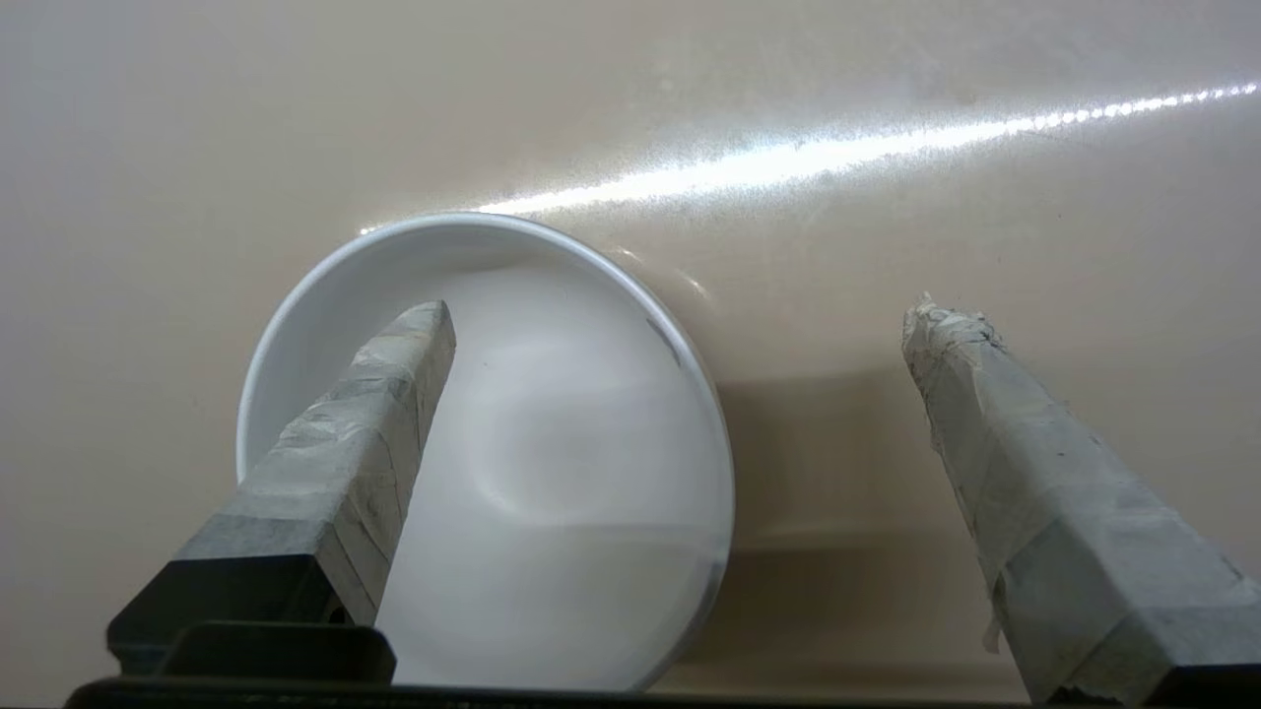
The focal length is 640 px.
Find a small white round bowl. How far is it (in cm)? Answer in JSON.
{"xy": [558, 567], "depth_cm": 17.3}
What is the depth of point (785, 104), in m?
0.173
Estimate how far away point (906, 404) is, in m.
0.174
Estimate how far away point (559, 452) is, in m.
0.182
